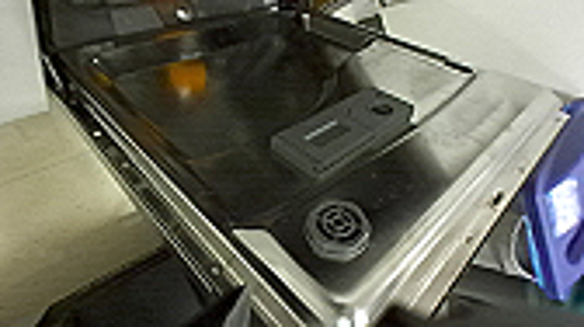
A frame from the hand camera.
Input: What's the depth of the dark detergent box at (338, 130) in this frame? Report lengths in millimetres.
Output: I'd estimate 374mm.
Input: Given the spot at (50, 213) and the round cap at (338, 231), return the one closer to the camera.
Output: Looks like the round cap at (338, 231).
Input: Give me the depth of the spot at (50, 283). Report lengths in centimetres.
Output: The spot at (50, 283) sits about 67.2cm away.
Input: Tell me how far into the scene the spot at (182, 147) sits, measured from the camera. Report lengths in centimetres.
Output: It's 38.0cm away.
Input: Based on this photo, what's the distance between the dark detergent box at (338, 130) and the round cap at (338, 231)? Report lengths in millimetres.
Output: They're about 161mm apart.
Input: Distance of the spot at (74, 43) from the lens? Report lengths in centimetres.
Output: Somewhere near 54.9cm.
